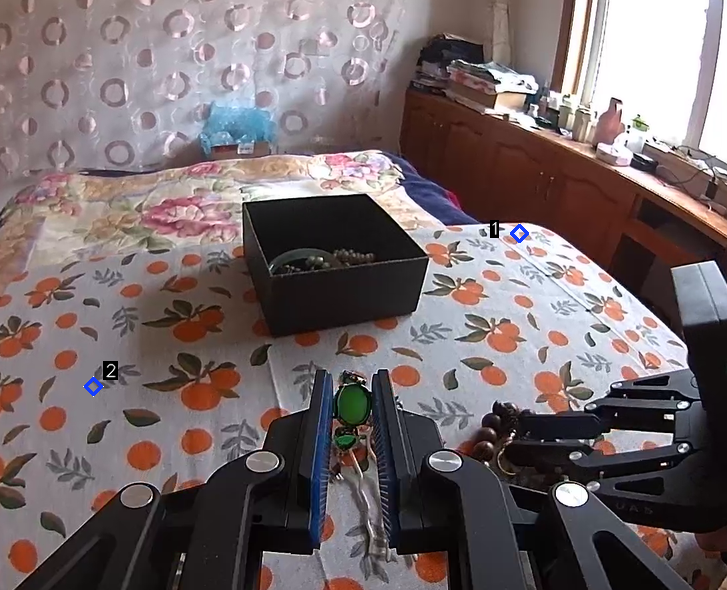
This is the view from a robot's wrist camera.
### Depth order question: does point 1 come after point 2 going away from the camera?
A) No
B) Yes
B)

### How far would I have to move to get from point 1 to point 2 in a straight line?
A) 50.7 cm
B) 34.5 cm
A)

